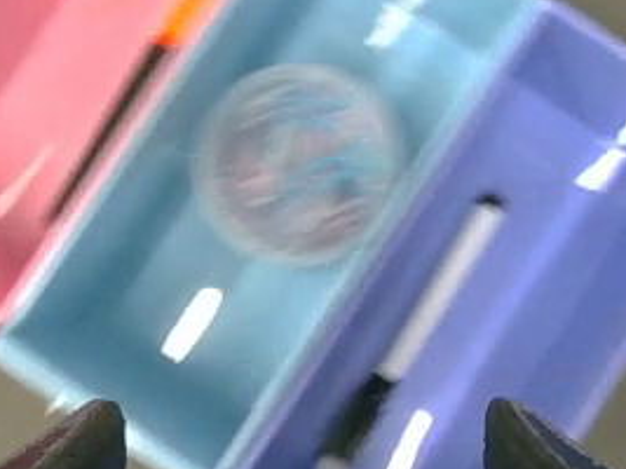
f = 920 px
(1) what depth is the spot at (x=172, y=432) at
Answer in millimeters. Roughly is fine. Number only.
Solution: 265
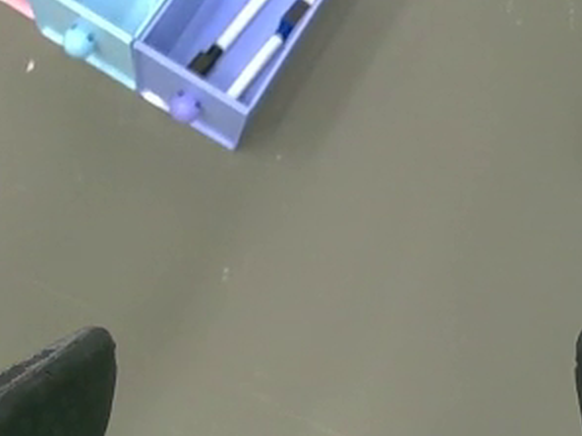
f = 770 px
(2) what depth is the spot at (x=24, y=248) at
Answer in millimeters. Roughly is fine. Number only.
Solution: 487
